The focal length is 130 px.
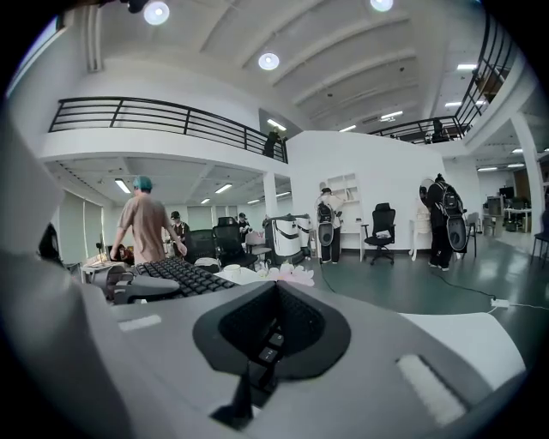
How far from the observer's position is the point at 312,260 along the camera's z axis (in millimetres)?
2531

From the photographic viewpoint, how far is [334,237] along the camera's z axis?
2211 millimetres

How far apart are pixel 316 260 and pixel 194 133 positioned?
3.503 meters

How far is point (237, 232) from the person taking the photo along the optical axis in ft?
6.940

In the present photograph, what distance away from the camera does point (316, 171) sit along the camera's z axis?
9.680 feet

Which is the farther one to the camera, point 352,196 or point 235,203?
point 235,203

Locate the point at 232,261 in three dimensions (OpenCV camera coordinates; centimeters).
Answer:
(-65.6, 64.4, 181.4)

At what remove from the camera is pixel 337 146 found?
2.556 m

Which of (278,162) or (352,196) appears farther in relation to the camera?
(278,162)

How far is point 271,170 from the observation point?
3.124 meters

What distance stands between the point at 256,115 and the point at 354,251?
4.403 metres

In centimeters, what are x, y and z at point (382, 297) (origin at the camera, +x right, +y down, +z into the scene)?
(112.8, 86.3, 102.9)

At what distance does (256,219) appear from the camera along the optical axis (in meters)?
5.765

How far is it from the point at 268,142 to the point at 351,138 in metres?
2.130

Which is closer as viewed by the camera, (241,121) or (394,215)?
(394,215)

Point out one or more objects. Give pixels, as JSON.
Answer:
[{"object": "keyboard", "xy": [176, 276]}]

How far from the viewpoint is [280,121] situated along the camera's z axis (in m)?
3.963

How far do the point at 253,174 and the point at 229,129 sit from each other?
135.1 centimetres
